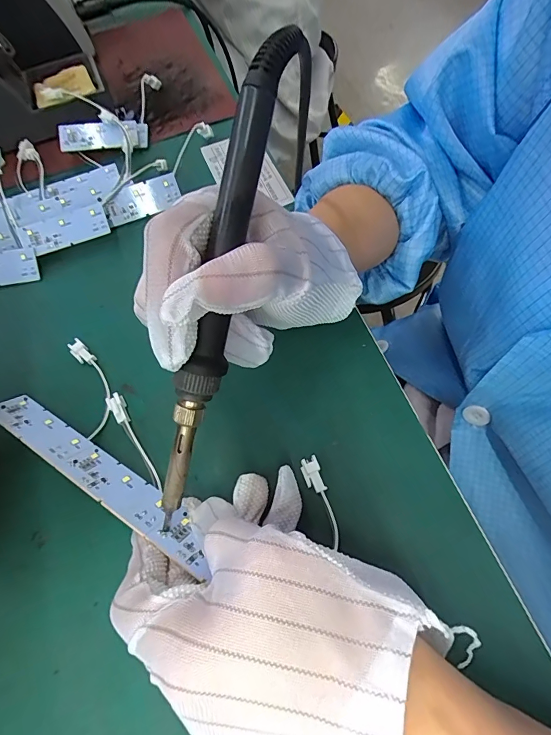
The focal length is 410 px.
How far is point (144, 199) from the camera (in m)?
0.318
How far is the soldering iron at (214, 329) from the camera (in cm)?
16.3
